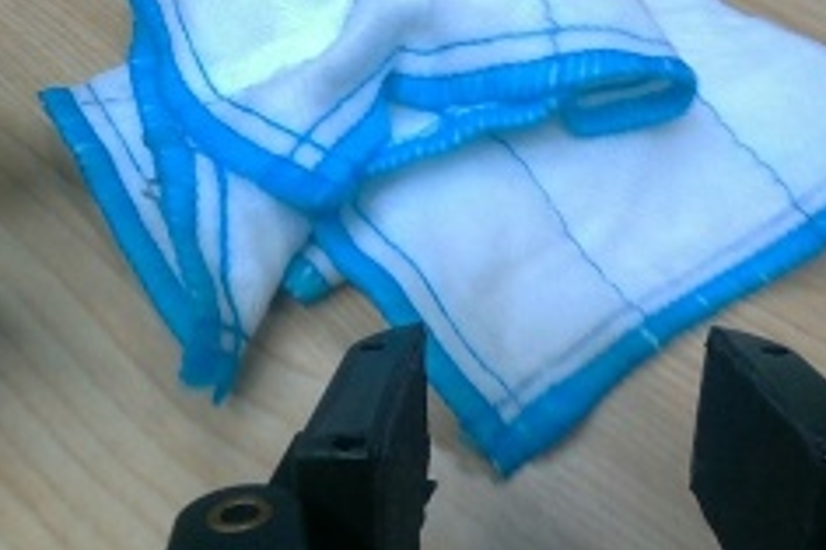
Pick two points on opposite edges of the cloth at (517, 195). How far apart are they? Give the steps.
Physical size ≈ 16.3 cm
Edge pixels: (91, 81), (787, 268)
Apparent size = √((787 - 91)² + (268 - 81)²) = 721 px
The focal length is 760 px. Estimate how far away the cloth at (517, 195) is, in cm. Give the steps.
Distance = focal length · physical size / apparent size = 760 · 16.3 / 721 = 17.2 cm
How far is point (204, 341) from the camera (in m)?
0.137
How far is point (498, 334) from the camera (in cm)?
14.4
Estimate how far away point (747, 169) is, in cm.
17.0
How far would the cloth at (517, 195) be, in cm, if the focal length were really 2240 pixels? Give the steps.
Distance = focal length · physical size / apparent size = 2240 · 16.3 / 721 = 50.6 cm
